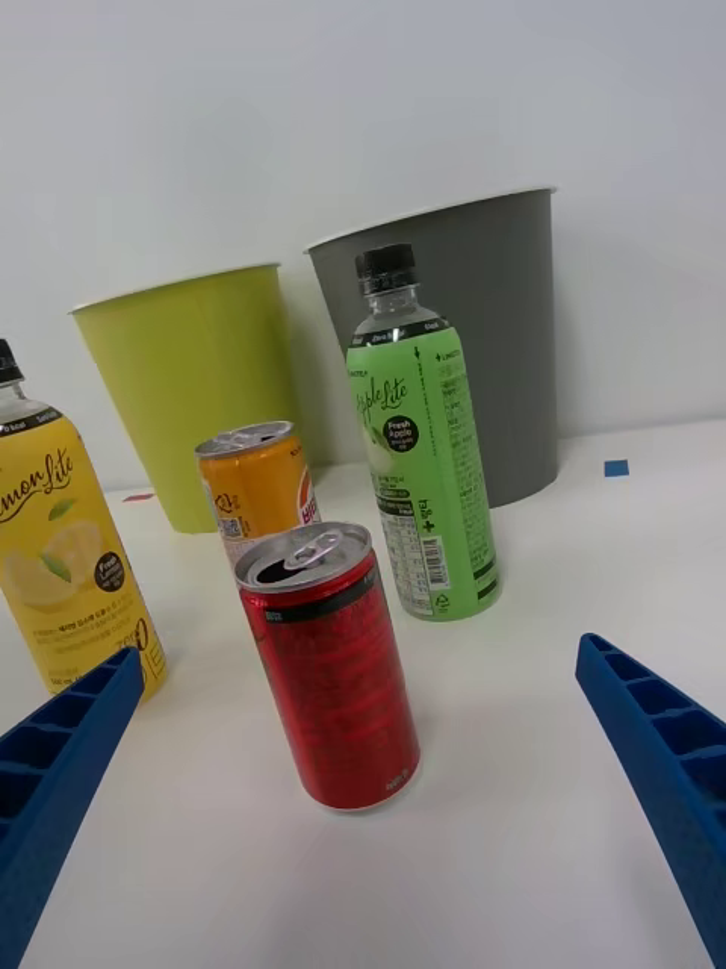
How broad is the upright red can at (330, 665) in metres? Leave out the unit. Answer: 0.050
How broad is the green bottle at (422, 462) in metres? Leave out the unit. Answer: 0.061
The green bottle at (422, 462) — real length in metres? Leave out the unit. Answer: 0.207
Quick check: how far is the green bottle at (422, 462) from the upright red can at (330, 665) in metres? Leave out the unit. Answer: 0.135
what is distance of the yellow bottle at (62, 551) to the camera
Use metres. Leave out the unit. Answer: 0.295
